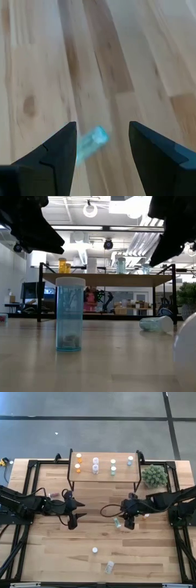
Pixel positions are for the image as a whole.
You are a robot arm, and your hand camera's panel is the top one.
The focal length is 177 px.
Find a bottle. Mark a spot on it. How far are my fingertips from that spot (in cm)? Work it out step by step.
Where the fingertips would meet: pixel (106, 128), depth ≈ 10.9 cm
Bottle: pixel (91, 140), depth ≈ 21.8 cm
Ahead = object depth - fingertip depth = 21.8 - 10.9 = 10.9 cm
Right of the fingertips ≈ -0.8 cm
Down from the fingertips ≈ 3.4 cm
Straight-line distance = √(ahead² + right² + down²) = √(10.9² + (-0.8)² + 3.4²) = 11.4 cm
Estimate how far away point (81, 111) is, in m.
0.246
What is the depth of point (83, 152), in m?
0.219
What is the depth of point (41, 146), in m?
0.073
